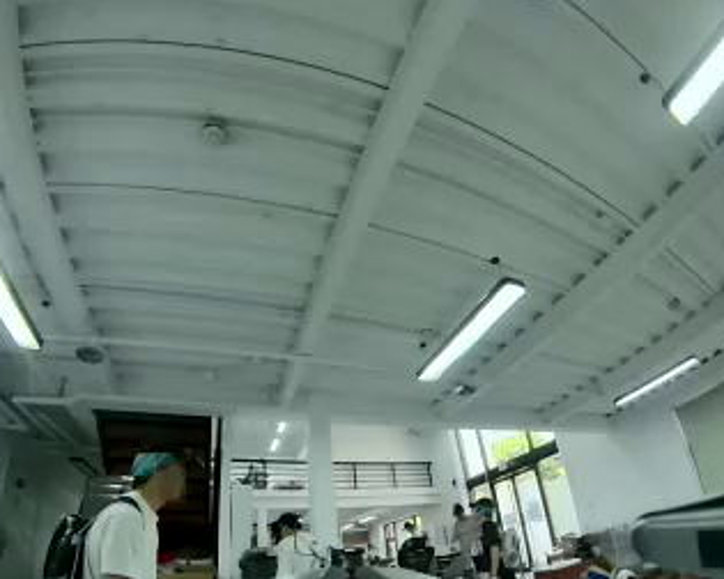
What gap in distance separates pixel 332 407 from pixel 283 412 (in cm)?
49.1

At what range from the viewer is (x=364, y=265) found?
225.2 cm

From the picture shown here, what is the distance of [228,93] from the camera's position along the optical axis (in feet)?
4.667

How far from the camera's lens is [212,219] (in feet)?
6.059

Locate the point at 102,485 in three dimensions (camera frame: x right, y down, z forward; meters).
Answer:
(-2.189, 1.493, 2.140)

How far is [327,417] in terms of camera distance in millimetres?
3199

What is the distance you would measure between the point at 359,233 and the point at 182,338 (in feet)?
5.345

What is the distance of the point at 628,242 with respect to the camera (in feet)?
7.252

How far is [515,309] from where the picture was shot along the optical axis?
275.3 cm

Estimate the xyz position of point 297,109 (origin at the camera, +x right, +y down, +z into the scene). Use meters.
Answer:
(-0.266, -0.798, 1.527)

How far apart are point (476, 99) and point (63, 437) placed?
4761 millimetres

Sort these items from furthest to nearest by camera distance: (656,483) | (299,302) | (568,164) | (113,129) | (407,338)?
1. (656,483)
2. (407,338)
3. (299,302)
4. (568,164)
5. (113,129)

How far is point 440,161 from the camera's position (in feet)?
5.892

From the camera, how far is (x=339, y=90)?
4.918 ft

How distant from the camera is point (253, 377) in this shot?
303.1 cm

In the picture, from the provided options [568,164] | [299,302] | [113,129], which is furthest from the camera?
[299,302]

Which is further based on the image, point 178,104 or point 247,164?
point 247,164

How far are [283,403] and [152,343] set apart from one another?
1301 mm

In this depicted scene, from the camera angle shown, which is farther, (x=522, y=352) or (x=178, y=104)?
(x=522, y=352)

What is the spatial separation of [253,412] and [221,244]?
173.1 centimetres

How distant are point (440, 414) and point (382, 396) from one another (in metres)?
0.744

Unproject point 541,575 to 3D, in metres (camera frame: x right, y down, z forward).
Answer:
(2.142, 3.065, 2.832)

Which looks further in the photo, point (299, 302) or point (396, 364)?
point (396, 364)
